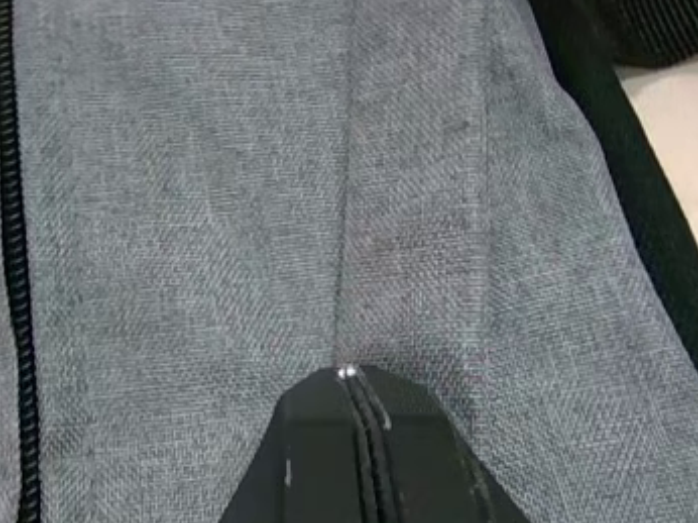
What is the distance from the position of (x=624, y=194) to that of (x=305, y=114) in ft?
0.155

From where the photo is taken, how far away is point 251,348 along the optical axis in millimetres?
103

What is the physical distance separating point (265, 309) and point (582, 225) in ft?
0.145

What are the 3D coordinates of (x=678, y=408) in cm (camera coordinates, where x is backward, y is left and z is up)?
(-10.0, -4.0, -1.8)

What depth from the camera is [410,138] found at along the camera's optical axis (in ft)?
0.364

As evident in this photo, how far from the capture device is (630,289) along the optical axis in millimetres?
107

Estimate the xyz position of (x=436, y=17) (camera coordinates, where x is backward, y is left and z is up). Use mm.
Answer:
(-117, -12, 35)

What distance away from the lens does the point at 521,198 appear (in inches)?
4.34

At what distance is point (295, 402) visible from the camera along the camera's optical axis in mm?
79

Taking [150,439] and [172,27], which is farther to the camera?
[172,27]

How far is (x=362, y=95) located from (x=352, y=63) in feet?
0.036

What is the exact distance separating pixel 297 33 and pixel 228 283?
4.6cm

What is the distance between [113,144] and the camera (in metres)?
0.115

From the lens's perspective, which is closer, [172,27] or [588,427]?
[588,427]

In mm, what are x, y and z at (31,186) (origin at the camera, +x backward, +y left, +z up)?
(-110, 45, 11)

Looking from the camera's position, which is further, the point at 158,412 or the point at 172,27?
the point at 172,27

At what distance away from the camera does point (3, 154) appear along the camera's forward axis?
0.374ft

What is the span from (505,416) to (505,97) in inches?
1.88

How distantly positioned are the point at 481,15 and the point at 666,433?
61 millimetres

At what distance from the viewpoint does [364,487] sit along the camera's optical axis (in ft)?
0.230

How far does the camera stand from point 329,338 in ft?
0.343
